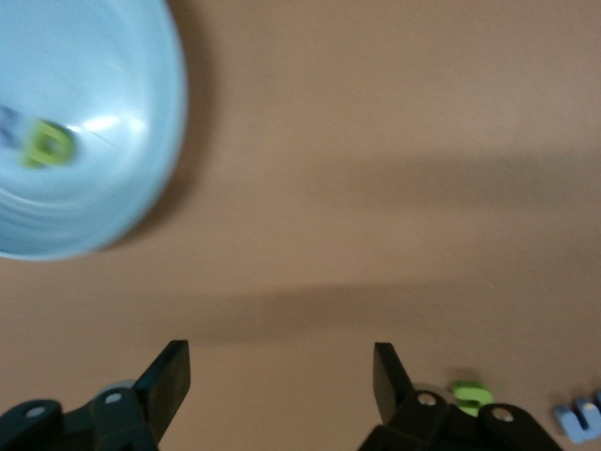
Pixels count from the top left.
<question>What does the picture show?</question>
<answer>A robot gripper's black fingers over a tan surface with a blue dish and small green and blue letter-shaped pieces.</answer>
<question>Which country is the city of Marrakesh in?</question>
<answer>Marrakesh is in Morocco.</answer>
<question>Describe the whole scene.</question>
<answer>A light blue, round dish sits at the upper left of a plain tan surface, with a green letter and a bluish letter-like piece in it. Two black gripper fingers reach in from the bottom edge. Near the right finger are a green piece and a blue piece that also look like toy letters.</answer>
<question>Find out if the blue plate at column 103, row 197 is farther than 0.53 meters from the camera</question>
<answer>no</answer>
